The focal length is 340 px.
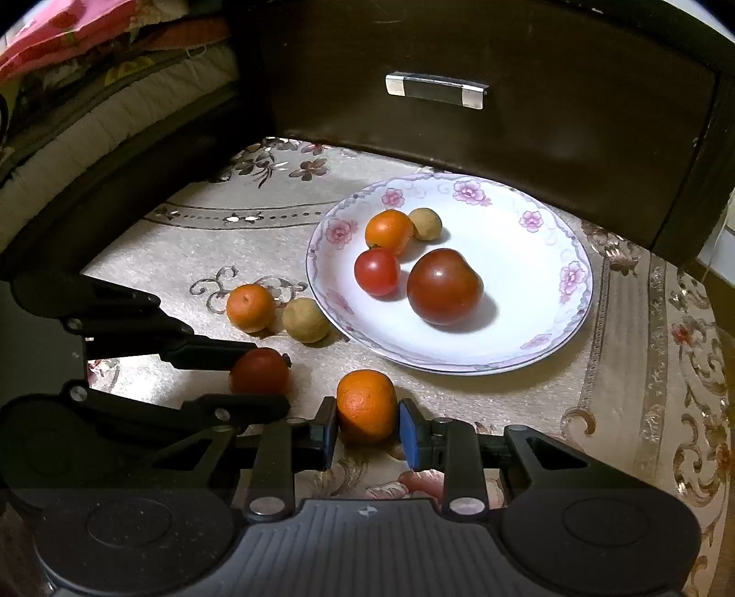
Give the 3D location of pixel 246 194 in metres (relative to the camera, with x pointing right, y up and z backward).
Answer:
(-0.126, 0.132, -0.313)

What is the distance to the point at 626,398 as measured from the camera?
6.19 inches

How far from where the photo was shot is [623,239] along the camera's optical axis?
23.0 centimetres

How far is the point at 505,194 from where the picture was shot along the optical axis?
0.776 ft

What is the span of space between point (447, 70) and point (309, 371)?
261 millimetres

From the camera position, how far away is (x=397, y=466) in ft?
0.502

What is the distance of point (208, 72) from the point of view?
29.9cm

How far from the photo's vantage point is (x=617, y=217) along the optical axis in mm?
227

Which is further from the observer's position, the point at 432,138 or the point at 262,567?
the point at 432,138

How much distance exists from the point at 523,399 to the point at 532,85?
0.760 ft

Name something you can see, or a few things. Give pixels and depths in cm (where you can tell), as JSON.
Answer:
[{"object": "tan fruit", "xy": [306, 320], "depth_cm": 18.6}, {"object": "clear handle", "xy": [437, 91]}, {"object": "dark red tomato", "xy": [260, 370], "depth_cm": 16.5}, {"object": "white floral plate", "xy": [570, 322], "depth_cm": 15.9}]

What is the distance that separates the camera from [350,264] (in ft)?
0.727

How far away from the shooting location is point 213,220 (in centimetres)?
28.9

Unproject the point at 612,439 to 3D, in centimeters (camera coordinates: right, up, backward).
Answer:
(13.3, -6.4, -14.5)

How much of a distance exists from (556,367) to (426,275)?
95 mm

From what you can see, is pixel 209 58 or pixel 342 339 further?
pixel 209 58

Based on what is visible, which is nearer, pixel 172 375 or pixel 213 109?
pixel 172 375

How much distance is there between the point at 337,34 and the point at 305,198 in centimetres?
17.4
